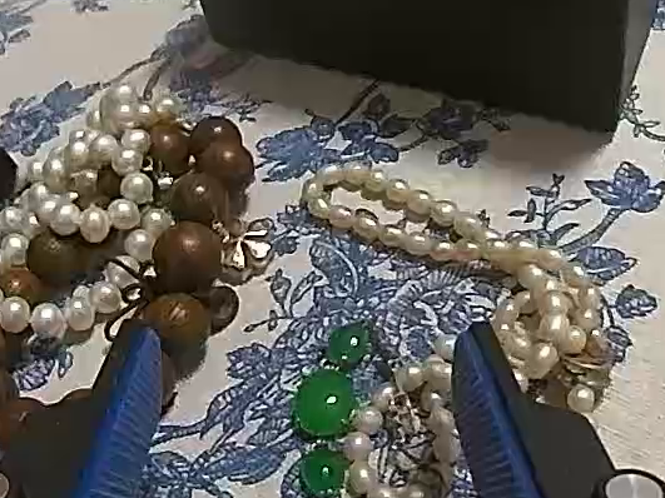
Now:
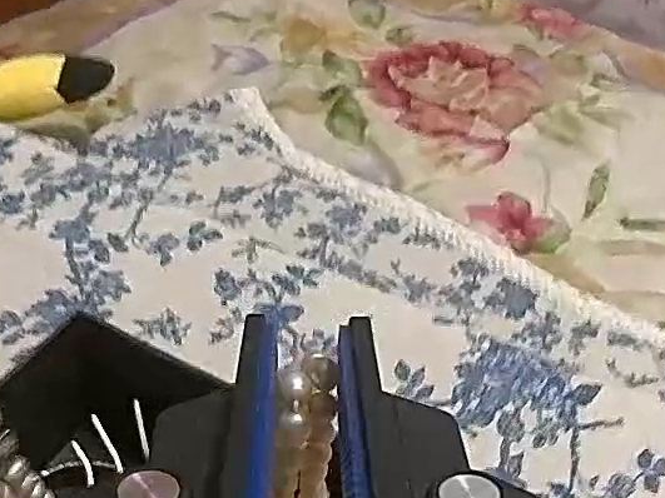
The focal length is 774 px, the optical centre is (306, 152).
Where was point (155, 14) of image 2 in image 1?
out of view
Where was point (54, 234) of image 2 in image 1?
out of view
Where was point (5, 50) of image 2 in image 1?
out of view
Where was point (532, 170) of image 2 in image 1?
out of view
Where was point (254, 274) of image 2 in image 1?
out of view
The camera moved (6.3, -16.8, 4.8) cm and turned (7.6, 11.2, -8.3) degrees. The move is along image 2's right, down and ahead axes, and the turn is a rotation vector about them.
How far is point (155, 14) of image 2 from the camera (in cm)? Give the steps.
In image 1: out of view, so can't triangulate
Depth by eye ≈ 111.0 cm
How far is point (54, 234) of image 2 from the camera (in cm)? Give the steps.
In image 1: out of view, so can't triangulate
Depth by eye ≈ 36.4 cm
